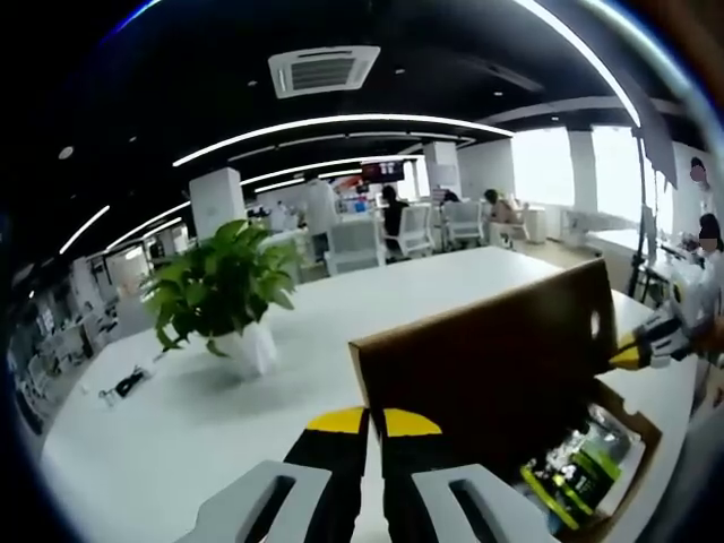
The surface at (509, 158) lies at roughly 3.95 meters from the camera.
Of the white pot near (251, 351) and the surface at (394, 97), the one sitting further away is the surface at (394, 97).
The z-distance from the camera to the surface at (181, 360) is 0.53 meters.
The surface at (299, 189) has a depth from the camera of 5.99 meters.
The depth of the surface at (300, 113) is 2.88 meters.
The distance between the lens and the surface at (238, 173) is 4.67 meters.
